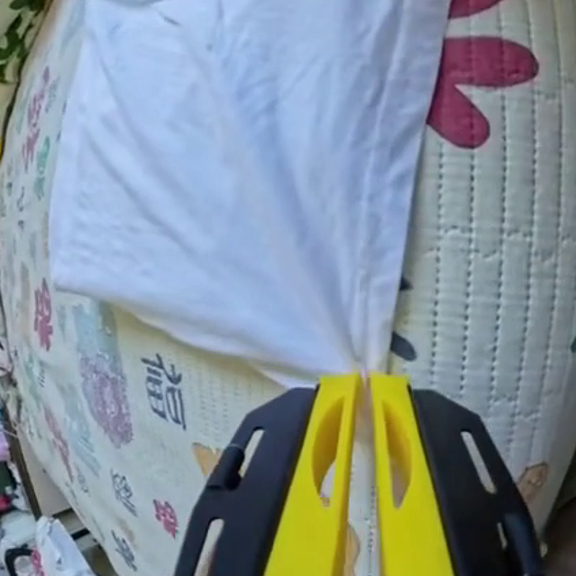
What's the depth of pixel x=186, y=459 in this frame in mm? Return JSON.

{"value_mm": 407}

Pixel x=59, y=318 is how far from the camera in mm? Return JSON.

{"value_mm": 725}

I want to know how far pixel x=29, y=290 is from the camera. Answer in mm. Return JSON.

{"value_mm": 925}

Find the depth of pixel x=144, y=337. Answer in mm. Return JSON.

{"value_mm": 438}

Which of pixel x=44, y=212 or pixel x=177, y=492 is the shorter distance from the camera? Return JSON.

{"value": "pixel x=177, y=492"}

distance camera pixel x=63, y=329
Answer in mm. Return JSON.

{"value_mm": 709}

